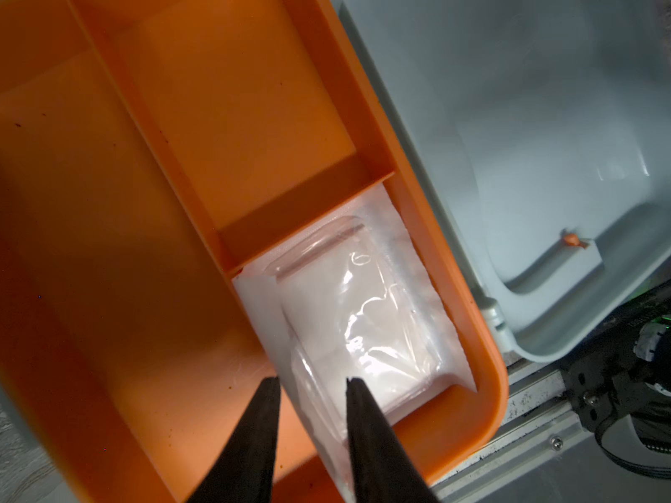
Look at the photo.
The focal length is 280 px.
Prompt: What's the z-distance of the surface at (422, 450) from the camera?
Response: Depth: 0.127 m.

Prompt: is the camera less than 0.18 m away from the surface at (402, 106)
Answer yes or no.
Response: Yes.

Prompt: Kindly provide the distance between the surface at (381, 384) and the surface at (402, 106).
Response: ~0.116 m

